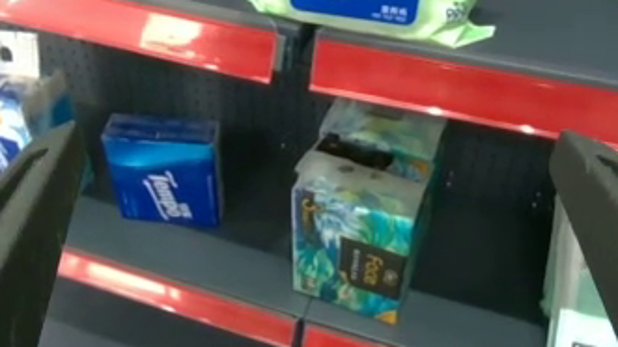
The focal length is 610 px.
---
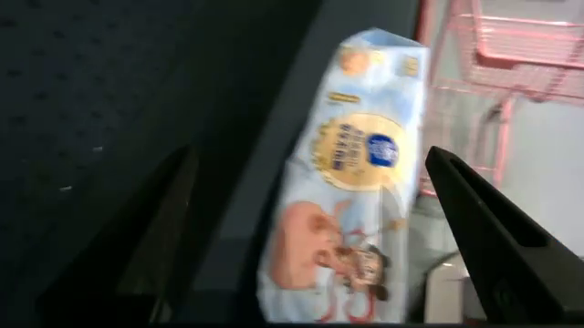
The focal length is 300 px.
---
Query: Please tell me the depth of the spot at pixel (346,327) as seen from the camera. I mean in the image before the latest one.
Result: 739 mm
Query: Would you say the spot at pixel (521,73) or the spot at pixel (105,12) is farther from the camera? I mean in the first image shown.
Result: the spot at pixel (105,12)
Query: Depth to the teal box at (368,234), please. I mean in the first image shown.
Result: 649 mm
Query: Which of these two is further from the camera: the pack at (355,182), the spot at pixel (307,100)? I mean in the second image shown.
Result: the spot at pixel (307,100)
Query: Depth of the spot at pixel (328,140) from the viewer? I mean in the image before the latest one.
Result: 679 mm
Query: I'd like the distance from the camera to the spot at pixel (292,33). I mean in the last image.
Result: 408 mm
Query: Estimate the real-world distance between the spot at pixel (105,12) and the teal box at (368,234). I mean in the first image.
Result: 337 mm
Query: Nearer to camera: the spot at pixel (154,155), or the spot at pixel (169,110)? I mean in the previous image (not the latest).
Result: the spot at pixel (154,155)
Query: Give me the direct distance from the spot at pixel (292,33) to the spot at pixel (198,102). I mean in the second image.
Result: 160 mm
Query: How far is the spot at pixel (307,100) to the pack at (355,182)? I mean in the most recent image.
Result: 204 mm
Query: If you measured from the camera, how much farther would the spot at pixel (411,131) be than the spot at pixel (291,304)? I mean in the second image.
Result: 38 mm
